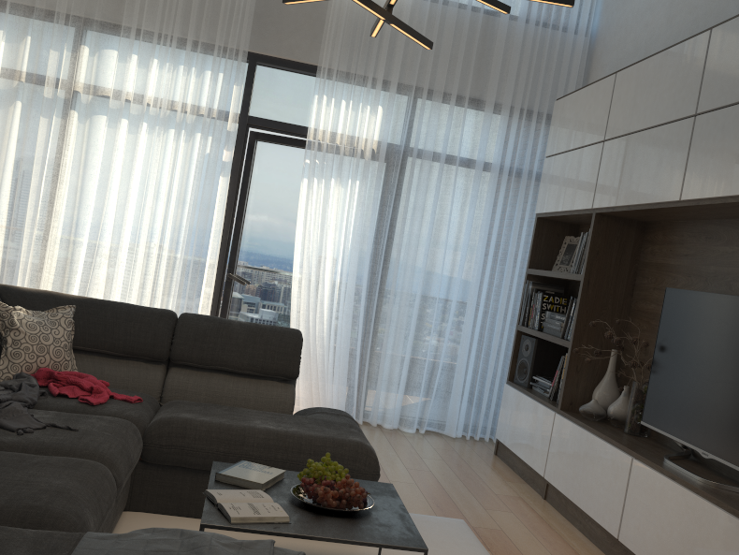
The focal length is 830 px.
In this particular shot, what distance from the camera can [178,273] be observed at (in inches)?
225

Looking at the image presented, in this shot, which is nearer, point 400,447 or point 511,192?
point 400,447

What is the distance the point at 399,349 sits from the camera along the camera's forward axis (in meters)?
5.91

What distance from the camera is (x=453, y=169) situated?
5.94 m

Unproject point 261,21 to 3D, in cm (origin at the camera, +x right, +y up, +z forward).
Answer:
(-76, 180, 588)

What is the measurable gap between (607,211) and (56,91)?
3.71 meters

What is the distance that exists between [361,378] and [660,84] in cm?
290

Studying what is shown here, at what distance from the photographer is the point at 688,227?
426 centimetres

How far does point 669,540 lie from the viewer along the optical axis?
332cm

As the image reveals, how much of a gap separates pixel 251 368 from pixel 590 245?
2.03 metres

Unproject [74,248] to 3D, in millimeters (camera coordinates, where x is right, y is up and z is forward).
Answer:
(-2007, 196, 5701)

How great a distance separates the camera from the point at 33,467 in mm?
2503

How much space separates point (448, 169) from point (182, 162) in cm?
186

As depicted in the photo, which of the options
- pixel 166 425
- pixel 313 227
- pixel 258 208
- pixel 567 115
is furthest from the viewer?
pixel 258 208

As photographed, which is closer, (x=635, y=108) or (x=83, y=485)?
(x=83, y=485)

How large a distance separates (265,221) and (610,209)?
2720 millimetres

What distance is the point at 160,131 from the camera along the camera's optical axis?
5.66m

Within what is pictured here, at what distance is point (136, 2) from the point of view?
18.4 ft

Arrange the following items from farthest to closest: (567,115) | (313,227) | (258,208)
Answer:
(258,208), (313,227), (567,115)

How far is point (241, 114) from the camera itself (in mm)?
5950

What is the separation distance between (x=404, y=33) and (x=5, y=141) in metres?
3.70

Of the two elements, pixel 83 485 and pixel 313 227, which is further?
pixel 313 227

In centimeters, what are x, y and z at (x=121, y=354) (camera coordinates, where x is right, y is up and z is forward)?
(-121, -37, 407)
